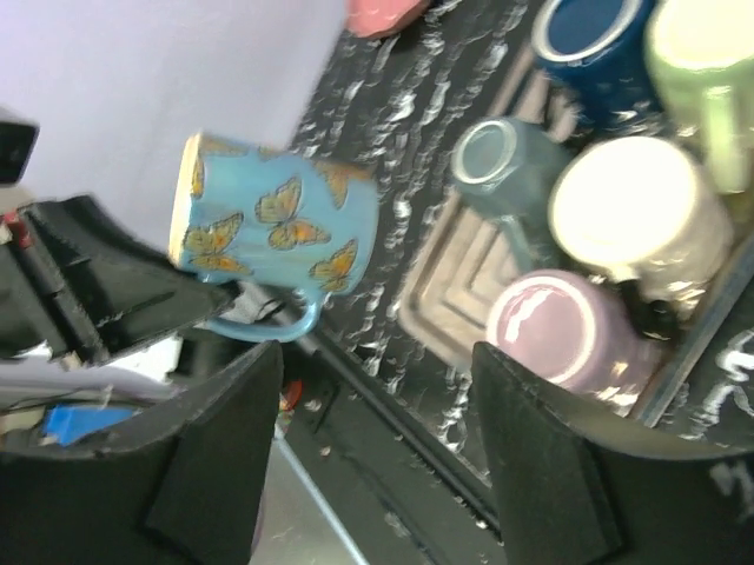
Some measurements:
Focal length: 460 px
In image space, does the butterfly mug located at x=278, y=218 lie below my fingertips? No.
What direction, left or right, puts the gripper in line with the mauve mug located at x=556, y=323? Right.
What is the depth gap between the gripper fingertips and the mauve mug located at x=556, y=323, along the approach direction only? 8.4 cm.
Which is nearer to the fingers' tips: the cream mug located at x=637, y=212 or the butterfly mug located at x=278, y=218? The butterfly mug.
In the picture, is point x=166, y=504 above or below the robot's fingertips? Below.
